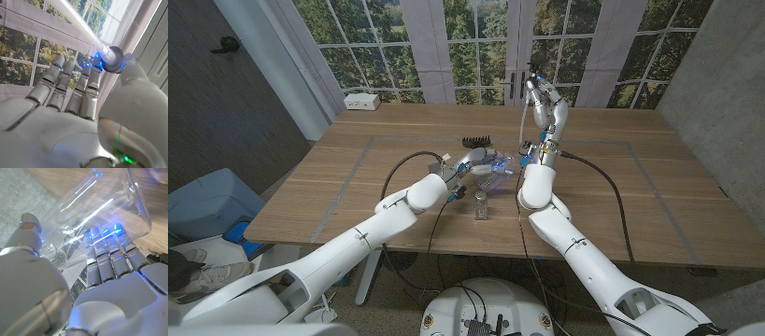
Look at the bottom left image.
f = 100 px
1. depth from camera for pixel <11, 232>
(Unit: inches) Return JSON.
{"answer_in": 30.9}
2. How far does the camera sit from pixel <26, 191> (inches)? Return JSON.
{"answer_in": 28.7}
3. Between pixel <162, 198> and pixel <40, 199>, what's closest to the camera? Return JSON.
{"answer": "pixel <162, 198>"}
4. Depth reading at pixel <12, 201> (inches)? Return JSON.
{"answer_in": 28.4}
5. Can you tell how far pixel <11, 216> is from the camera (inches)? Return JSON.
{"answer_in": 29.5}
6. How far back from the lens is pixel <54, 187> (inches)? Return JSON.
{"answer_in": 20.3}
